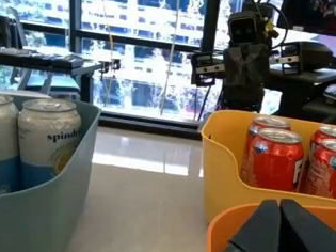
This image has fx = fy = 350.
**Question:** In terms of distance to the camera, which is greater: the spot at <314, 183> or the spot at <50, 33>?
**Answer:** spot at <50, 33>

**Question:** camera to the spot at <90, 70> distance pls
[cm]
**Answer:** 222.7

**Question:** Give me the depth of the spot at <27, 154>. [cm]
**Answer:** 43.4

